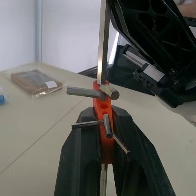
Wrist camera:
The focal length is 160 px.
The blue cap at (0, 99) or the hex key holder at (103, 112), which one's closer?
A. the hex key holder
B. the blue cap
A
What depth does the camera see the spot at (169, 10) at?
A. 47mm
B. 29mm
C. 75mm
D. 18mm
C
how far away is the spot at (118, 109) from the camera in this shot
A. 85mm
B. 140mm
C. 231mm
D. 383mm
A
Estimate how far from the lens the spot at (38, 71) is.
A. 301mm
B. 659mm
C. 137mm
B
Less than 80mm between the lens and the spot at (184, 74)?
A. No
B. Yes
A
I want to know how far the spot at (72, 91) is from the camera.
A. 29mm
B. 81mm
C. 48mm
D. 137mm
B
How far away does the spot at (110, 151) sit from the point where this was shot?
A. 45mm
B. 71mm
B
Taking 650mm as the threshold, is the spot at (32, 157) beyond it from the camera?
A. Yes
B. No
B
